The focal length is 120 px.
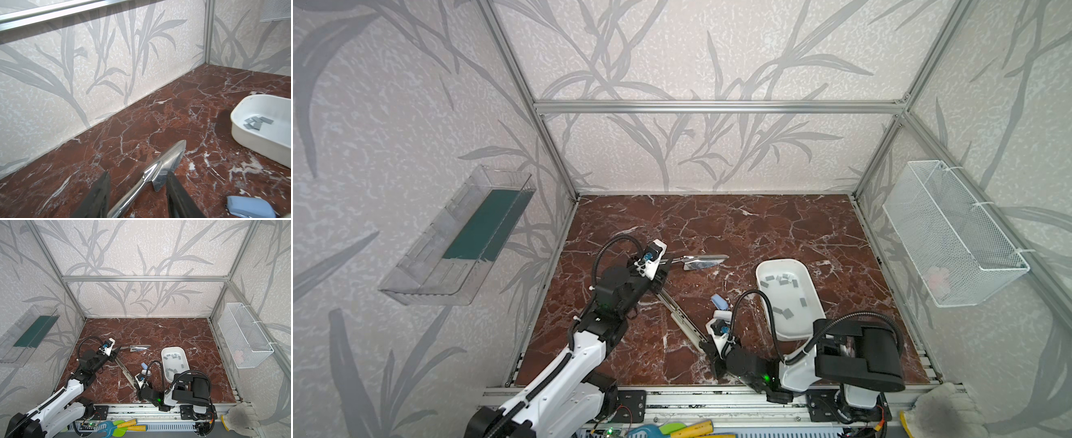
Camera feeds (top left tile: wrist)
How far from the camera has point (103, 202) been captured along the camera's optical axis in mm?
79

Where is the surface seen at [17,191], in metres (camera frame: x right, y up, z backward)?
(-0.397, -0.239, -0.352)

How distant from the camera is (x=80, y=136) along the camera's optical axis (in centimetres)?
49.4

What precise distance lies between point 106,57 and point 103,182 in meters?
0.504

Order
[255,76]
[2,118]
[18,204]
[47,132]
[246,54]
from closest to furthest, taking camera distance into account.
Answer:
[18,204]
[2,118]
[47,132]
[255,76]
[246,54]

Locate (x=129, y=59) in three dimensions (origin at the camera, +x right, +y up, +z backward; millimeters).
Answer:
(-77, 214, -555)

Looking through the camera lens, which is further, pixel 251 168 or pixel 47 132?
pixel 47 132

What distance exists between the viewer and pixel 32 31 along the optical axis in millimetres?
348

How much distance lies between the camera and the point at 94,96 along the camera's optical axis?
523 millimetres

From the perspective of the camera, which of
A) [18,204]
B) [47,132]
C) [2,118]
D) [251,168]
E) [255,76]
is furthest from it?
[255,76]

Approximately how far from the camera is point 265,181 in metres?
0.273

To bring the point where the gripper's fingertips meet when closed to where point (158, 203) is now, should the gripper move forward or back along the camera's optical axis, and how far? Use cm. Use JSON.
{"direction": "forward", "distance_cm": 17.7}

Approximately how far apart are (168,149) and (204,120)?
0.548 feet

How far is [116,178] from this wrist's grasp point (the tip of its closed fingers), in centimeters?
27.8

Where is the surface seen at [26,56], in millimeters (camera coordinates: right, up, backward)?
(-375, 153, -358)

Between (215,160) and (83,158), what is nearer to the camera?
(215,160)

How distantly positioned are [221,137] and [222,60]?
589 mm

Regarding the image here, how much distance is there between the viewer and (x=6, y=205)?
12.81 inches

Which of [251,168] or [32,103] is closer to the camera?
[251,168]

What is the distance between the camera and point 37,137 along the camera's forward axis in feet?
1.487

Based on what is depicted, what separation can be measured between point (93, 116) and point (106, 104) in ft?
0.264

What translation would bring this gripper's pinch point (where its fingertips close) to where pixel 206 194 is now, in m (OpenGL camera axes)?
(0.136, -0.120, -0.176)

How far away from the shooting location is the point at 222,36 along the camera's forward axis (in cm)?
71.5

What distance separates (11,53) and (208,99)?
2.251ft

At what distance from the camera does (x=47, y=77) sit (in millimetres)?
406

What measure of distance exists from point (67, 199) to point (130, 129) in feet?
0.853

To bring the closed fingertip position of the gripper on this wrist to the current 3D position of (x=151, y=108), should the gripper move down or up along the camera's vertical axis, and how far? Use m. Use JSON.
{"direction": "up", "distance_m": 0.052}
